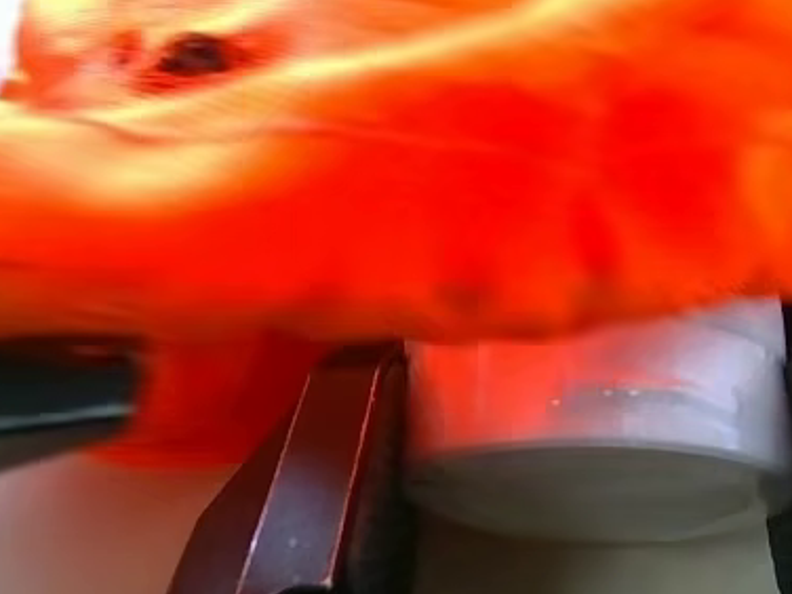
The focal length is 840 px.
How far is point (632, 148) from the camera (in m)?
0.06
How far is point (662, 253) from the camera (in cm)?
6.5
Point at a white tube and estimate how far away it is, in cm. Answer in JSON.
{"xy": [597, 428], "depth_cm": 6.6}
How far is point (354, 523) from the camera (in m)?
0.06
